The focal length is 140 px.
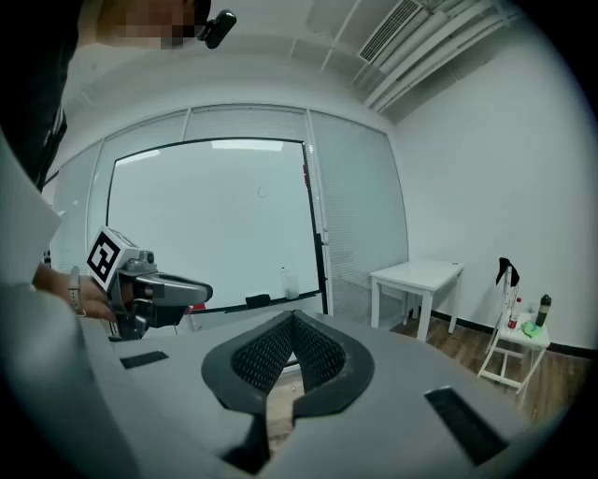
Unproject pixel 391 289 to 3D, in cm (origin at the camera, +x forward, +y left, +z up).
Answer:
(130.8, -101.0, -53.6)

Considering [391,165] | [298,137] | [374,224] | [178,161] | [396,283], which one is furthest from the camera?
[391,165]

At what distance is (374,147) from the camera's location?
1380mm

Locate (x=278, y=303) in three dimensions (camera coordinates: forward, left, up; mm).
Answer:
(666, 95, -319)

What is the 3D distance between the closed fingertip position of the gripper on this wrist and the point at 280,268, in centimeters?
60.6

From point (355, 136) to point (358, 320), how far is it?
1.925 meters

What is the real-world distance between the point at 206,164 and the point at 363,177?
134.4cm

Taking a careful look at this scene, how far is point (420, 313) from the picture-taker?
132.9 cm

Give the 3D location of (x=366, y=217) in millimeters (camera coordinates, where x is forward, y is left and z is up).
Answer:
(1256, -654, 211)

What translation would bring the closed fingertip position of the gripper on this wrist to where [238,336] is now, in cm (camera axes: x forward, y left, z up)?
(-4.1, 2.6, 0.0)

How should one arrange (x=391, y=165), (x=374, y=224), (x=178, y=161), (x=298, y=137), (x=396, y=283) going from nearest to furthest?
(x=178, y=161), (x=396, y=283), (x=298, y=137), (x=374, y=224), (x=391, y=165)

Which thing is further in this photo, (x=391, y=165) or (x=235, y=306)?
(x=391, y=165)

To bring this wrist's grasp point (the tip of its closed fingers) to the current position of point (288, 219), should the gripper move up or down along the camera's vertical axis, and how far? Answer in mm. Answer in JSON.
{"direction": "up", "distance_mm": 159}

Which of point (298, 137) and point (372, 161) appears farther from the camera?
point (372, 161)

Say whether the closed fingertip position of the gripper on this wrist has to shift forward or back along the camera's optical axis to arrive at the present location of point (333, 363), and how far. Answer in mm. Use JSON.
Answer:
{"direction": "back", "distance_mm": 49}

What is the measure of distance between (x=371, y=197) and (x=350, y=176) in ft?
0.998

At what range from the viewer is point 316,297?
2.710ft

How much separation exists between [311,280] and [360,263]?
2.183ft

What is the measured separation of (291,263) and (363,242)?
32.07 inches

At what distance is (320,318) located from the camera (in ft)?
0.299

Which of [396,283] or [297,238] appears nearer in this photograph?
[297,238]

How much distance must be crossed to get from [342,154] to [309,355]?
4.957 feet

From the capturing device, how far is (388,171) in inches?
55.96

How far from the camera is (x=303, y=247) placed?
74.5 cm

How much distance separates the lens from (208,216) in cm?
59.9

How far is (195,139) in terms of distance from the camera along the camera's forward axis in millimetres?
574

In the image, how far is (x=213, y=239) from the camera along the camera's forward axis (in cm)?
60.4
